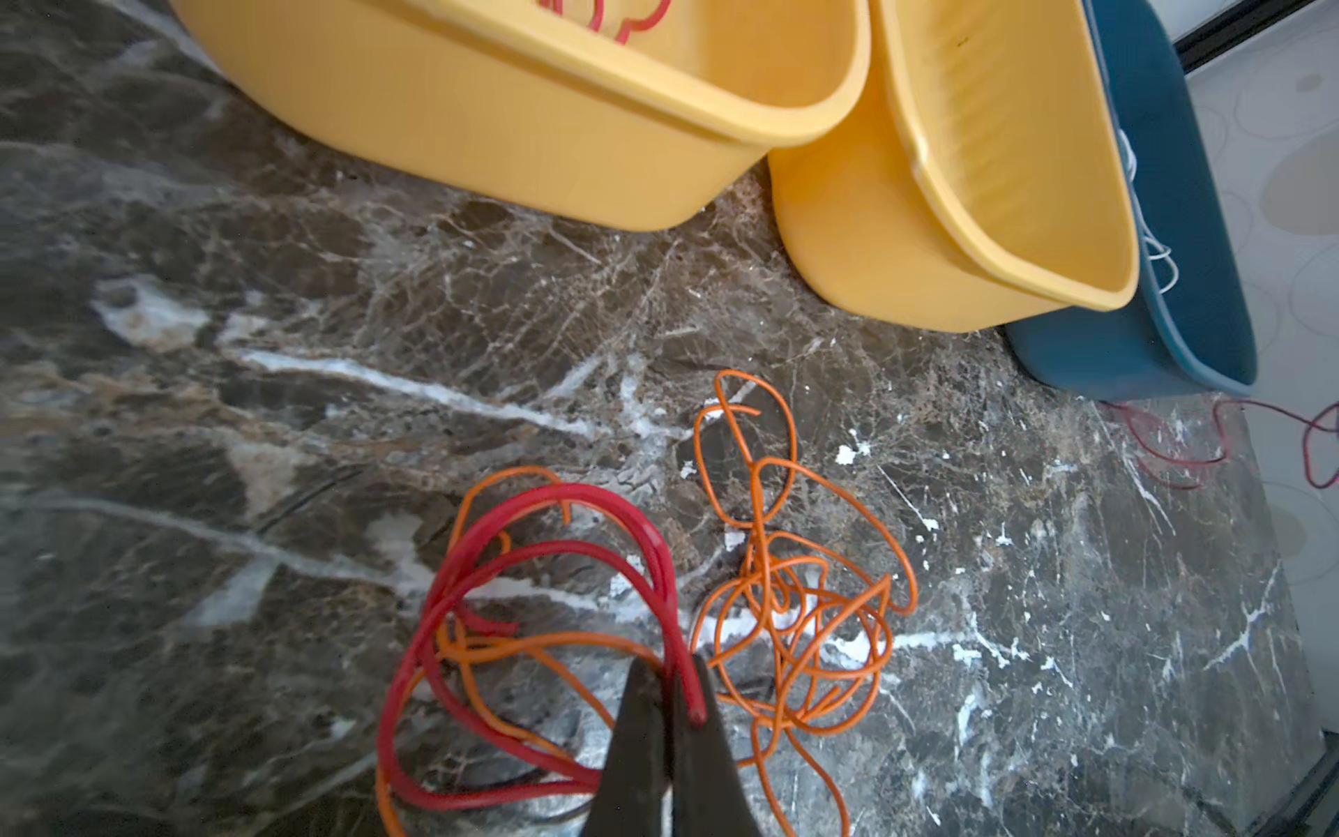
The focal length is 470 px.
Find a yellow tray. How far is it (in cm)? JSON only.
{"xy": [481, 94], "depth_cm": 8.9}
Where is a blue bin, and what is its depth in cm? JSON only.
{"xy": [1174, 344], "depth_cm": 20.3}
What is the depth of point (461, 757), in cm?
10.8
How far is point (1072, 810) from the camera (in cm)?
21.9
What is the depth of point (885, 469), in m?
0.197
